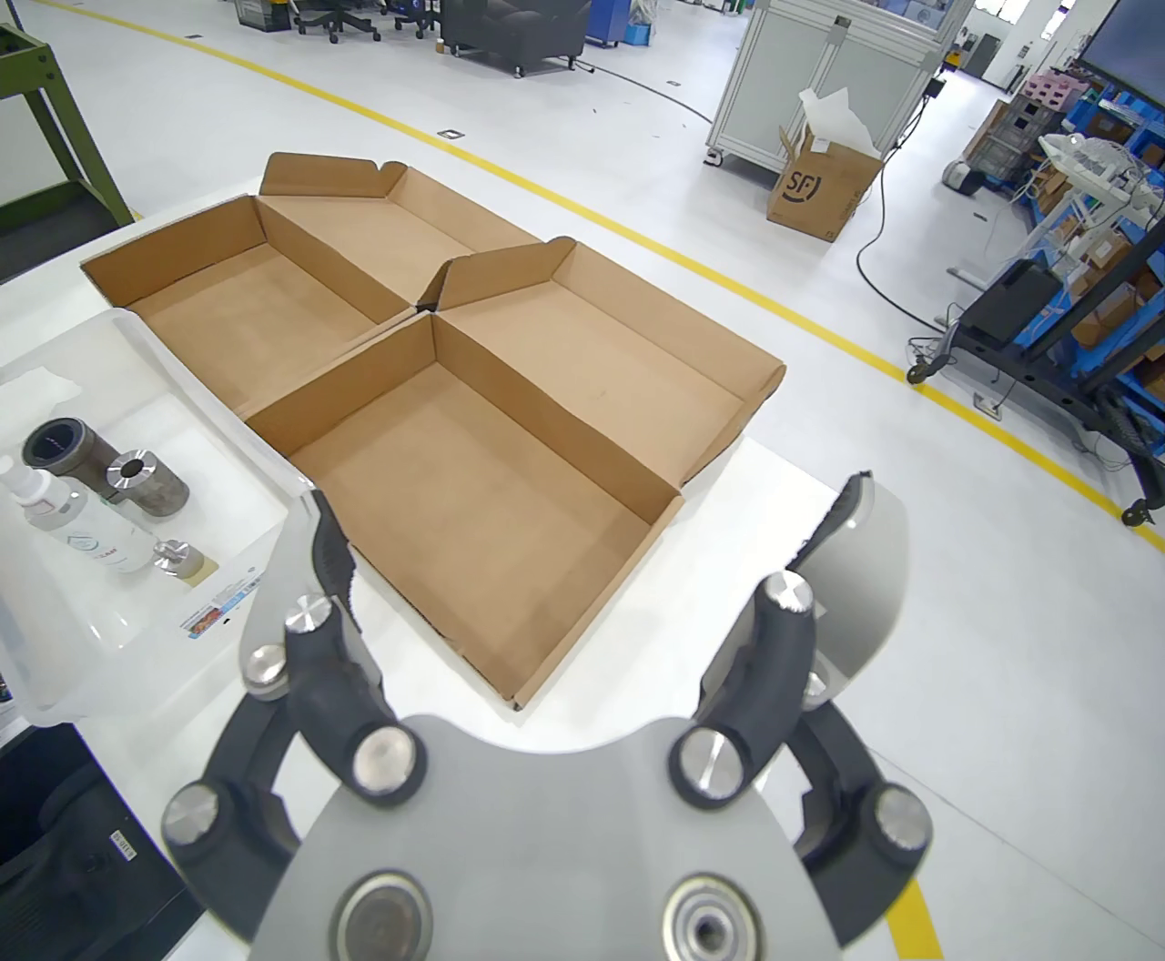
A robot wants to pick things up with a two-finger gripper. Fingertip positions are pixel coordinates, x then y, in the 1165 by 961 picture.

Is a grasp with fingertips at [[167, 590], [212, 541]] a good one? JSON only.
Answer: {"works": true}

